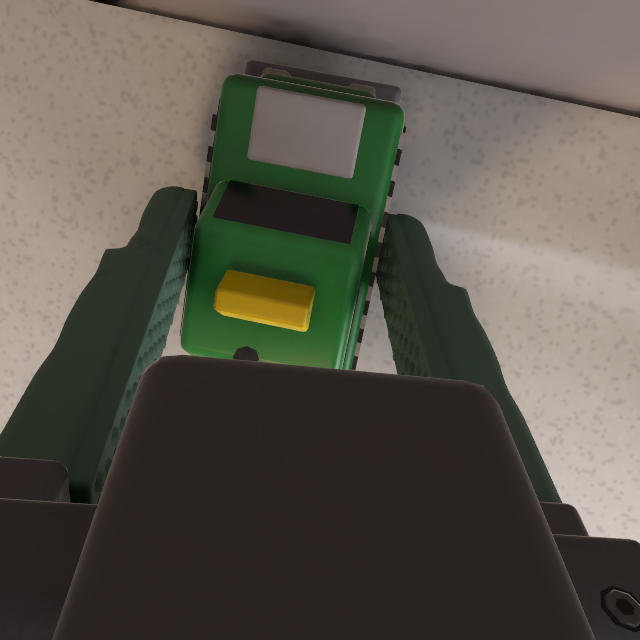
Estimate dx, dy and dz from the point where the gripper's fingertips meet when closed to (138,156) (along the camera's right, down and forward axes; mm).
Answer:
(-49, -26, 22)

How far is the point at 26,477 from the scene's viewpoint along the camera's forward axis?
0.072m

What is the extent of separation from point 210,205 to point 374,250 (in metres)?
0.044

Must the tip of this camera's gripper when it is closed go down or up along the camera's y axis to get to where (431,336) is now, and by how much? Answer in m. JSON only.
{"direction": "down", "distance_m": 0.029}

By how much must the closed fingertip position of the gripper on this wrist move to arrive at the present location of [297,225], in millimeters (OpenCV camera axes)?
(3, 3, -23)

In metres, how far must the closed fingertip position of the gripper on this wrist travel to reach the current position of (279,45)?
0.057

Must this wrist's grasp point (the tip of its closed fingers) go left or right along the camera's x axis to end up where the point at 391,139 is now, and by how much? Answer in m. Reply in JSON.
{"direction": "right", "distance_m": 0.027}

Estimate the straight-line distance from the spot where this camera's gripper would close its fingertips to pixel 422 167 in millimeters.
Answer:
47

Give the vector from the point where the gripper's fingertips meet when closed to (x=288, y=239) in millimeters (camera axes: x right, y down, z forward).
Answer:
(1, 7, -26)

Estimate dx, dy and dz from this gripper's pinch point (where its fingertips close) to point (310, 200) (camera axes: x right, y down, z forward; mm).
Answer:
(6, -5, -17)

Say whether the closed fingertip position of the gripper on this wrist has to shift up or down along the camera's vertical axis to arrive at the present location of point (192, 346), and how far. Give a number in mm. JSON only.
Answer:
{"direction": "down", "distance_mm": 32}

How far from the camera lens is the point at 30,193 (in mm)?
195

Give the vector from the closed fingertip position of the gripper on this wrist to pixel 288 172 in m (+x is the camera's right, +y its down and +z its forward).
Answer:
(0.001, -0.012, -0.014)

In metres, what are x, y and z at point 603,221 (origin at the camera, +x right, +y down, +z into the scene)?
(0.086, -0.030, 0.179)

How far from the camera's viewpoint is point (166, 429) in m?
0.043

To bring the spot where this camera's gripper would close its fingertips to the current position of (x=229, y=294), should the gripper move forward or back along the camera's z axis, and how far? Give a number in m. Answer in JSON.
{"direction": "back", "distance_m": 0.031}

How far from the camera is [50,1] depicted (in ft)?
0.592

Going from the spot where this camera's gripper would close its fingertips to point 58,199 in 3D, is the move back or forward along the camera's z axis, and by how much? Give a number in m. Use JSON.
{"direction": "forward", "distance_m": 0.028}

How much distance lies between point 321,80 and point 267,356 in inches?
3.03

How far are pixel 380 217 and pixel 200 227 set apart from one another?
4.6cm
